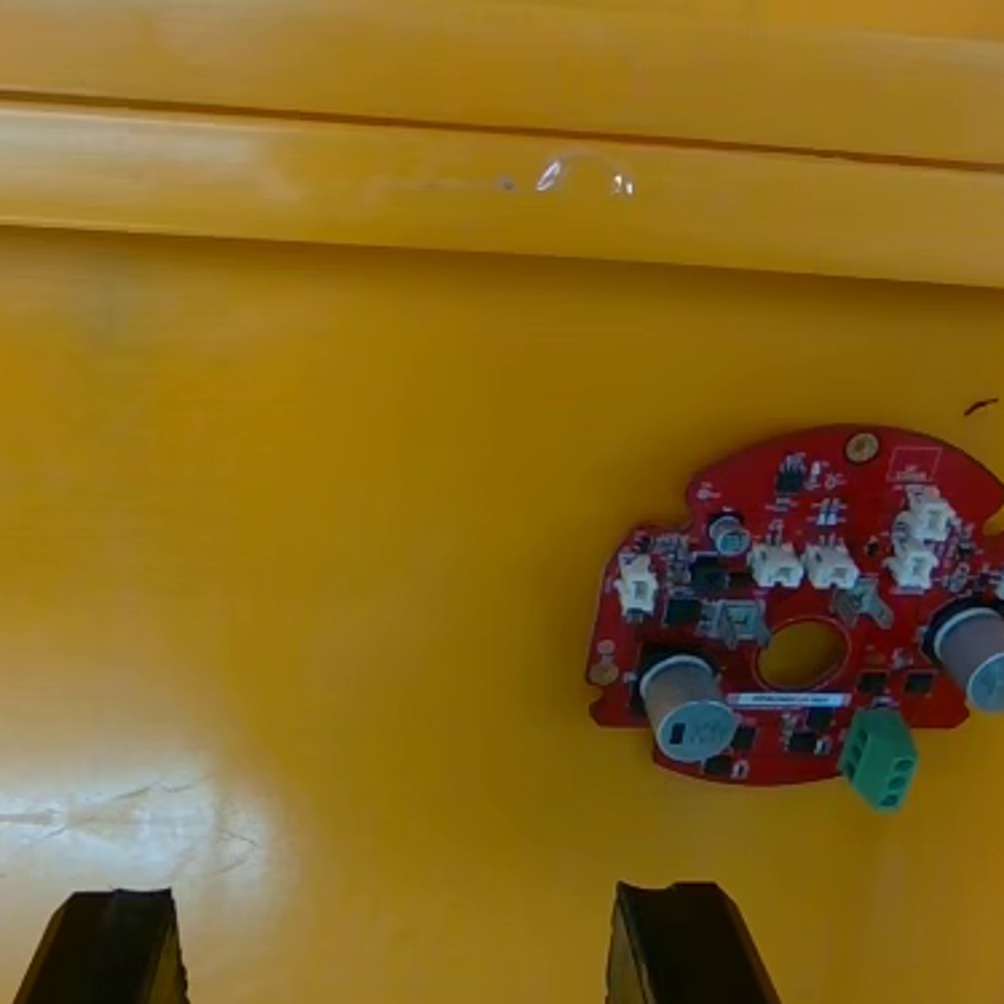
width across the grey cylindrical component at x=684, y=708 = 15 mm
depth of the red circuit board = 205 mm
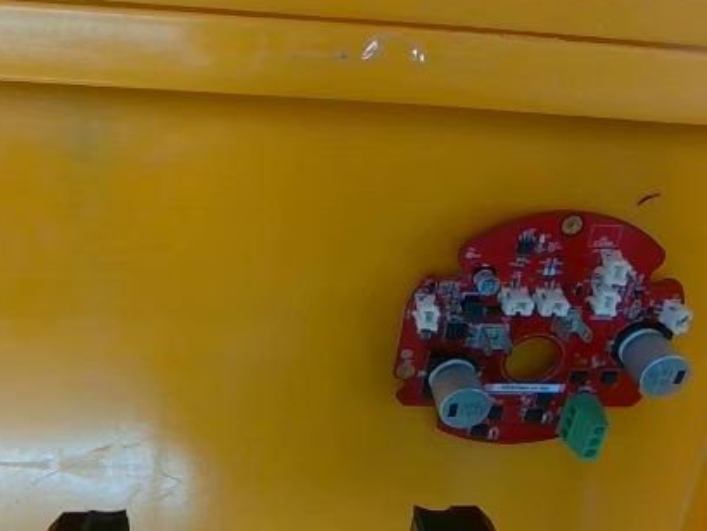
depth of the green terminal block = 223 mm
